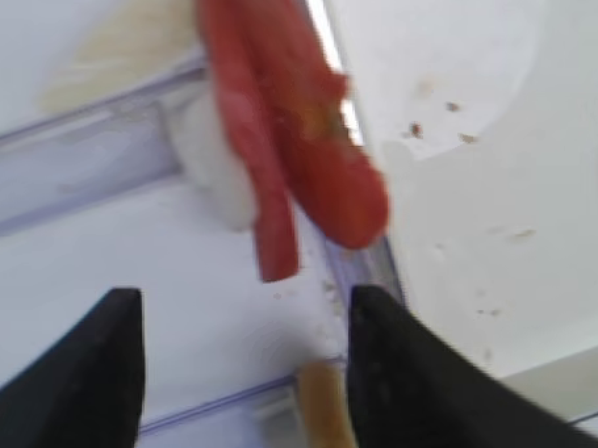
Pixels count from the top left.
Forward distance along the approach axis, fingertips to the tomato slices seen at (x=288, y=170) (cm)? Estimated 7.0 centimeters.
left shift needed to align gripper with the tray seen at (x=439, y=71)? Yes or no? no
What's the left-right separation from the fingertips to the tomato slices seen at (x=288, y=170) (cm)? 1.3 centimeters right or so.
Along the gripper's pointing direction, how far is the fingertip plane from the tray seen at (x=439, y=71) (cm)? About 12.1 centimeters along the axis.
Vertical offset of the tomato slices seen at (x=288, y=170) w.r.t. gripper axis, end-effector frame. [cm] 0.7 centimeters up in the wrist view.
